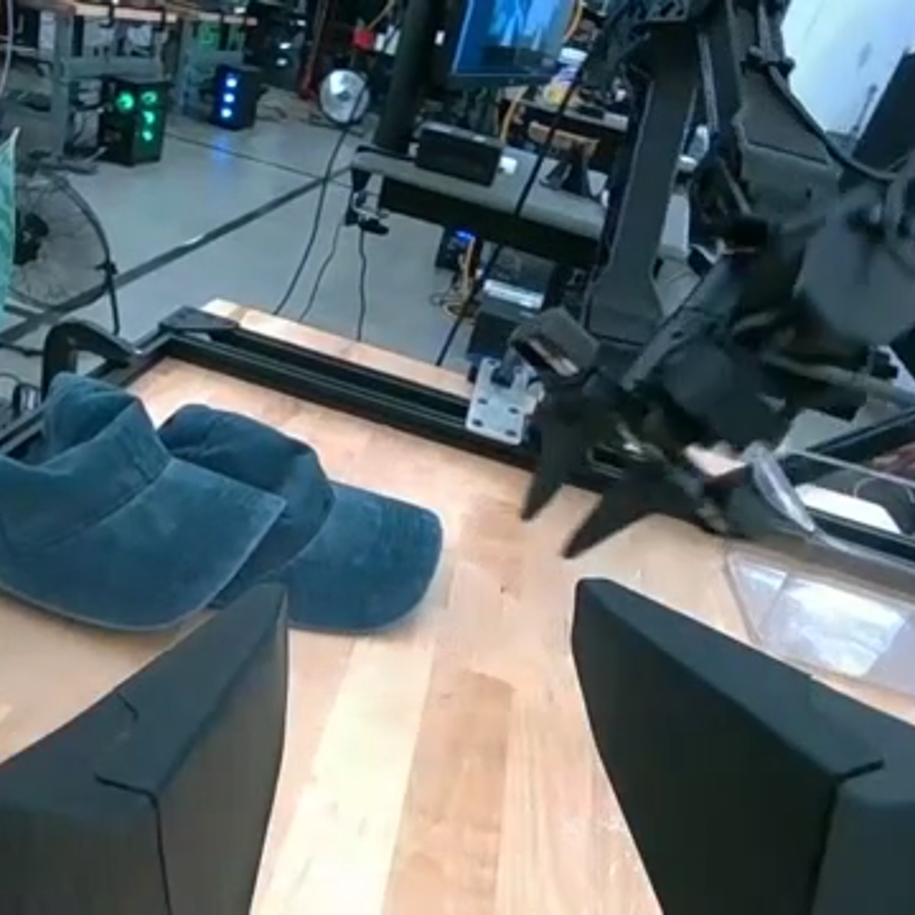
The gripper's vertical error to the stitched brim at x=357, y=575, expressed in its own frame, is 7 in down.
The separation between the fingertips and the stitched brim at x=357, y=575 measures 15 in.
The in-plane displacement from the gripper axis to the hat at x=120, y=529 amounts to 5 in left and 5 in down.
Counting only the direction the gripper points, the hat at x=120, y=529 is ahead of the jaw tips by 12 in.
